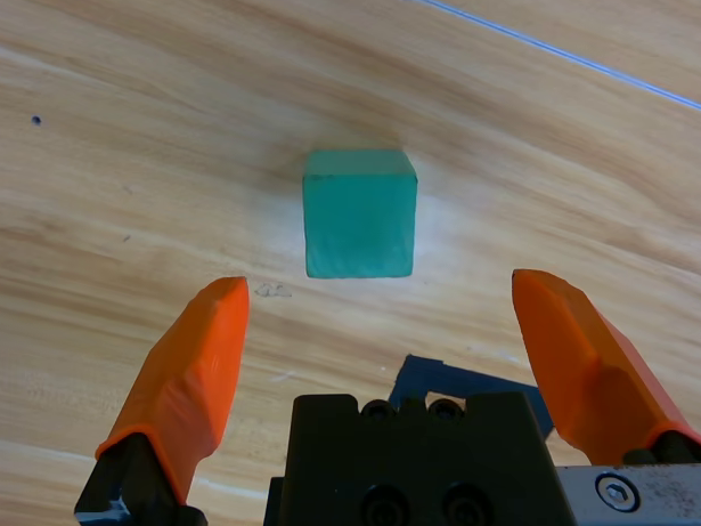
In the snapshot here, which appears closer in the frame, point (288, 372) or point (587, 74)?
point (587, 74)

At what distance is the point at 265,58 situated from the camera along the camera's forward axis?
17.4 cm

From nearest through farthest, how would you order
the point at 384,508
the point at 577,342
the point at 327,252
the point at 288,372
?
the point at 384,508
the point at 577,342
the point at 327,252
the point at 288,372

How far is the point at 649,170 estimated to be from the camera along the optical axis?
0.20 metres

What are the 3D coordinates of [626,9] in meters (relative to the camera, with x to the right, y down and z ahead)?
(0.105, -0.096, 0.168)

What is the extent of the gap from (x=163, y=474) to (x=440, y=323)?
0.17 meters

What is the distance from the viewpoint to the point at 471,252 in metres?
0.21

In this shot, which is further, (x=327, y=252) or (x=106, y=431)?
(x=106, y=431)

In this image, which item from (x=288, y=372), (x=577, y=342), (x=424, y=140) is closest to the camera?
(x=577, y=342)

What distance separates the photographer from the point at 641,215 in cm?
20.4

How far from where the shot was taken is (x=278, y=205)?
0.658 ft

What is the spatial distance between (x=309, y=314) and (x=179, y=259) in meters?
0.07

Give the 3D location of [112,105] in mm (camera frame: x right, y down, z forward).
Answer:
(-97, -64, 181)

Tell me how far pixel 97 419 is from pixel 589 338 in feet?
0.86

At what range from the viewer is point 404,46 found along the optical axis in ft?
0.57

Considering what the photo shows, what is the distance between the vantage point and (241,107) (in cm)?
18.2

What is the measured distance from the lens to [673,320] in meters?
0.23

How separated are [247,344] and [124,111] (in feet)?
0.40

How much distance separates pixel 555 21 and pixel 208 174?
152 millimetres

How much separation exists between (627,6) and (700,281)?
0.449 feet

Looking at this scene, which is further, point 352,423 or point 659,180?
point 659,180

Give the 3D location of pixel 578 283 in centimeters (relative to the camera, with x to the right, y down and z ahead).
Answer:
(11.2, 1.0, 21.9)

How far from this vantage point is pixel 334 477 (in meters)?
0.07
